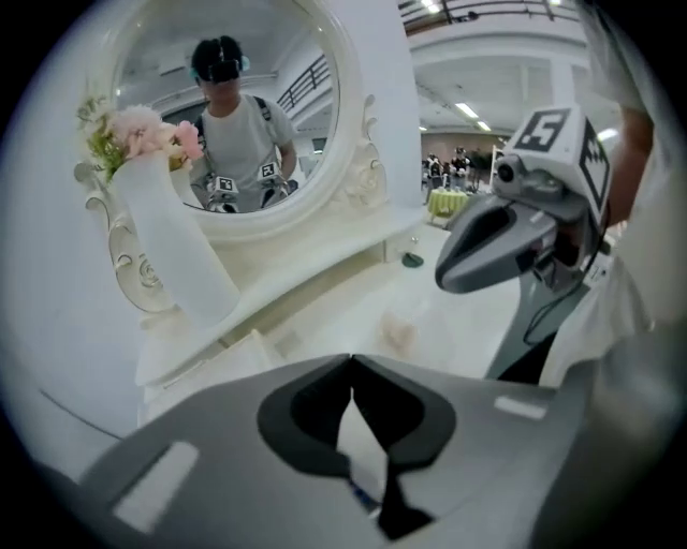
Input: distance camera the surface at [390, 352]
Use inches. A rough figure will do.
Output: ~9 in
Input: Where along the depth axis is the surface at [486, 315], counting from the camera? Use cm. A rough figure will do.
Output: ~24 cm
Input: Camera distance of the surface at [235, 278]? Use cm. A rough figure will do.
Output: ~28 cm
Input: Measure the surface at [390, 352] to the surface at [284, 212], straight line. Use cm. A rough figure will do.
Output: ~31 cm
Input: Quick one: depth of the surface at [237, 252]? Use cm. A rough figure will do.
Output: ~28 cm
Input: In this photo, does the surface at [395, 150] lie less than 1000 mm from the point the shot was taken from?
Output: yes
